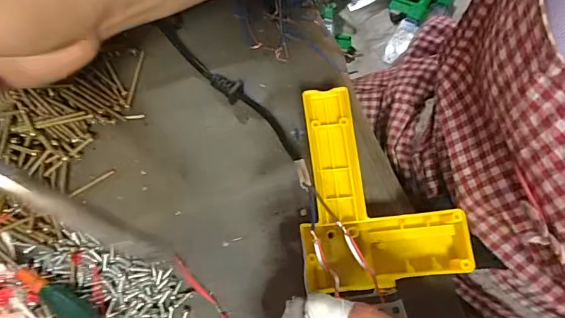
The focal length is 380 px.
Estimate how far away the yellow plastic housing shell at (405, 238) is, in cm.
28.2
